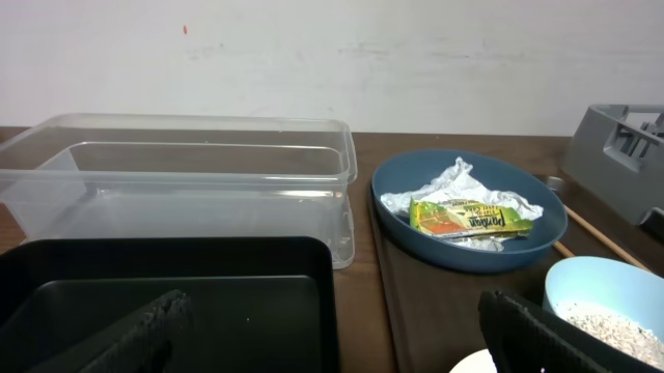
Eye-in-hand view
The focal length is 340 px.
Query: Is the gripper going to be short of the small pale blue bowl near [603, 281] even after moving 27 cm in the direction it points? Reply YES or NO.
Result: NO
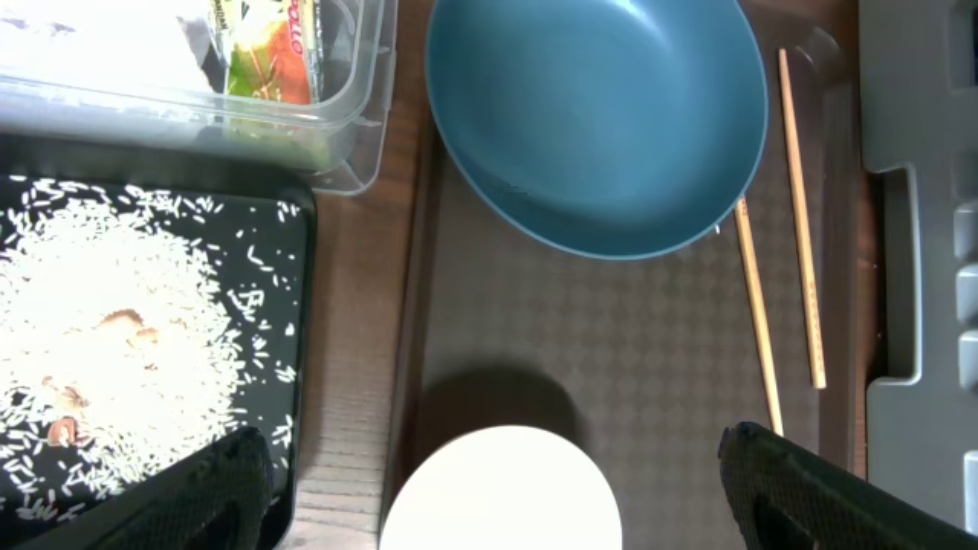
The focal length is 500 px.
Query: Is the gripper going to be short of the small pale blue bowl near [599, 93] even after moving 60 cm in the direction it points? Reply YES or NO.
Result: NO
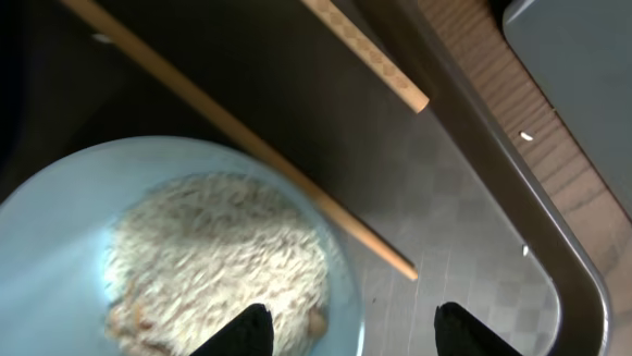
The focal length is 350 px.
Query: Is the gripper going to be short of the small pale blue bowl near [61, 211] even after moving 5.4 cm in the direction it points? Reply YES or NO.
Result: NO
